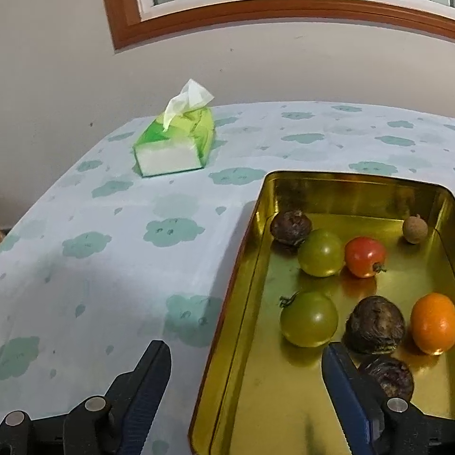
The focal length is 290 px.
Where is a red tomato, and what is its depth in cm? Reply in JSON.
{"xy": [364, 257], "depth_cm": 20.5}
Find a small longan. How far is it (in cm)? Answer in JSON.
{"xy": [415, 229], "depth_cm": 22.6}
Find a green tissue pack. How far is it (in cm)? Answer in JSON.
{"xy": [177, 147], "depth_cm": 35.6}
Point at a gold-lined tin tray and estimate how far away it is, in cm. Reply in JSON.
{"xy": [244, 404], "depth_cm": 16.4}
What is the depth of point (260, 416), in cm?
15.8
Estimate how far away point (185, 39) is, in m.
0.647
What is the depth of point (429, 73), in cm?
58.9
